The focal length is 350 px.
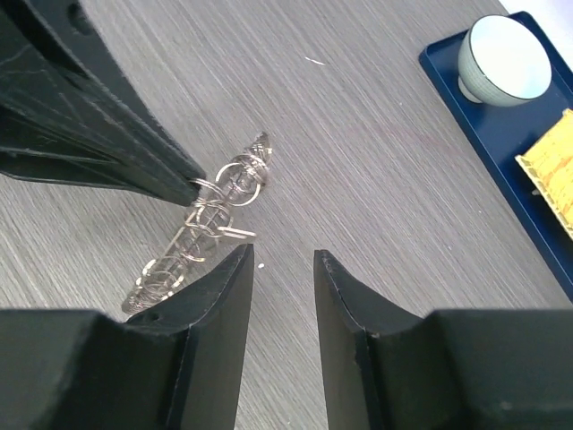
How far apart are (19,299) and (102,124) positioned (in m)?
0.23

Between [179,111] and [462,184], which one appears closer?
[179,111]

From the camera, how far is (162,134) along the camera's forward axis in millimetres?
142

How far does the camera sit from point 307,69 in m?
0.39

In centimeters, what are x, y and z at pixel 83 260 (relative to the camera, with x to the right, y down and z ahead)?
(-16.8, 3.8, 28.6)

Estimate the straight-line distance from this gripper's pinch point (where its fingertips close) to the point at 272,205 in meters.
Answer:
0.19

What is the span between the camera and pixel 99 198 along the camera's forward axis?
302mm

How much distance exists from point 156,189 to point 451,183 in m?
0.35

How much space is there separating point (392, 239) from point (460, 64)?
0.733ft

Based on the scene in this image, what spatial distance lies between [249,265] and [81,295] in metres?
0.21

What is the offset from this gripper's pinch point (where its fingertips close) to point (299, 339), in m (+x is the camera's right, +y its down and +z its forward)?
(0.013, 0.093, 0.162)

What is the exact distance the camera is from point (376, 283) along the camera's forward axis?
1.126 feet

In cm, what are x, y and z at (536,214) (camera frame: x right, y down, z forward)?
(29.4, 0.0, 41.0)

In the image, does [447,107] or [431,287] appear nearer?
[431,287]

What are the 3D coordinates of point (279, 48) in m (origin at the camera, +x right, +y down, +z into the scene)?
(-0.009, -0.185, 0.389)

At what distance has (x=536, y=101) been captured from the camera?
1.512 feet

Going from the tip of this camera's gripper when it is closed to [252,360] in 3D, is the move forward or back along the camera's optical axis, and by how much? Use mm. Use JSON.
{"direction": "forward", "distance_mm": 148}

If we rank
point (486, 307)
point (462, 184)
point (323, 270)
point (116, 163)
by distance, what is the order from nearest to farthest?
point (323, 270), point (116, 163), point (486, 307), point (462, 184)

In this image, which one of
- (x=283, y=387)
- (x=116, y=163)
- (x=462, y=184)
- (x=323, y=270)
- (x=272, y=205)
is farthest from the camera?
(x=462, y=184)

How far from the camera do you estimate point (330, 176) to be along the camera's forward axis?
14.26 inches

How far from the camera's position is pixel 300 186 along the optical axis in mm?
351

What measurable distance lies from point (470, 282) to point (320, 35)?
324 millimetres

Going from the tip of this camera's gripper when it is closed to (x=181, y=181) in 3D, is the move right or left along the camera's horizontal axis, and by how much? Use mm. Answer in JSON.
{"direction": "left", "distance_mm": 44}

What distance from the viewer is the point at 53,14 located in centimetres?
10.1

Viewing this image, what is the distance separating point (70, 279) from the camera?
28.0 cm

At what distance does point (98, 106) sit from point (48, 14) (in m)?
0.03

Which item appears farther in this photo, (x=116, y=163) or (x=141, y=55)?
(x=141, y=55)
